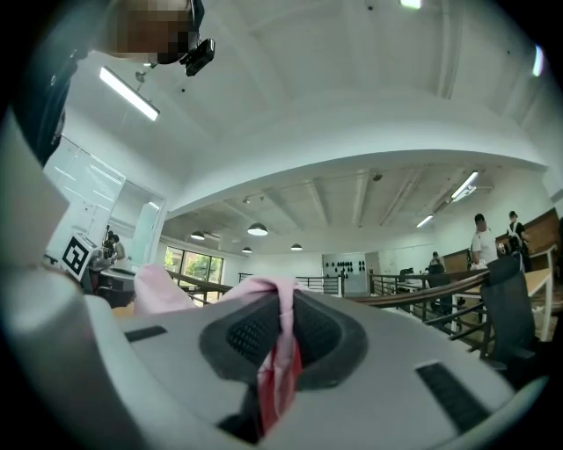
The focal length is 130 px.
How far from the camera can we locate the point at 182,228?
5.445 meters

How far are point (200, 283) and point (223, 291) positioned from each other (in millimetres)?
504

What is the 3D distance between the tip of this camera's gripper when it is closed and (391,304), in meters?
1.178

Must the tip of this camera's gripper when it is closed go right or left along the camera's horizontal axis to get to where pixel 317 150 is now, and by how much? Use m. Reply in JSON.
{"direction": "right", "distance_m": 0.350}

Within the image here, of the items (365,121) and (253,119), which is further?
(253,119)

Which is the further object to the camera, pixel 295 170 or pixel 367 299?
pixel 295 170

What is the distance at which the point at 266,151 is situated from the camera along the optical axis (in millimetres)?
1664

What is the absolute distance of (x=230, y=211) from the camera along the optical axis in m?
5.768

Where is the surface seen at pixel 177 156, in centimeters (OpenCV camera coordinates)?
(-291.4, -183.9, 275.9)

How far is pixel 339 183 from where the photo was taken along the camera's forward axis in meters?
3.981

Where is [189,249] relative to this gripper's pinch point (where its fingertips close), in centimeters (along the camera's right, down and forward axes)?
(-496.7, 122.5, 586.3)

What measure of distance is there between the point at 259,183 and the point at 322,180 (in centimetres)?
295.1

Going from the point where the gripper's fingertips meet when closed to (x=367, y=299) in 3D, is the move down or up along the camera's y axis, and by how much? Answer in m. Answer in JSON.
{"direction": "down", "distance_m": 0.523}

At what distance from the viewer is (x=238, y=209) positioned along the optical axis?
553.1cm

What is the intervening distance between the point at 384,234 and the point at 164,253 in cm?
1083.9

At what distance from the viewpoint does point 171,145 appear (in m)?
2.429

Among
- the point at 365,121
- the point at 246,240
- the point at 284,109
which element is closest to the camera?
the point at 365,121

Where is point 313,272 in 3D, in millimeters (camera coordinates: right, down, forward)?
(1607, 2666, 7113)

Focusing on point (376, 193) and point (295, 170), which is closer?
point (295, 170)

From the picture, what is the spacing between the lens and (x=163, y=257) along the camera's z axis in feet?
15.415

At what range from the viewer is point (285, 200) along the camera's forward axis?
204.24 inches

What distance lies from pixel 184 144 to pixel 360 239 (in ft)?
26.098

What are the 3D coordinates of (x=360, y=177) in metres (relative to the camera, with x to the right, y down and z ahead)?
(2.266, -1.413, 3.558)

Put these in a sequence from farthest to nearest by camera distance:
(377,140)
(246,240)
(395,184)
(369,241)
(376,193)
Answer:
(246,240) → (369,241) → (376,193) → (395,184) → (377,140)

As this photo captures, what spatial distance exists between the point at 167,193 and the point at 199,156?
1.246 metres

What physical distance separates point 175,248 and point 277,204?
579.9cm

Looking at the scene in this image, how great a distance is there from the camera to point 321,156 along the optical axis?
1.231m
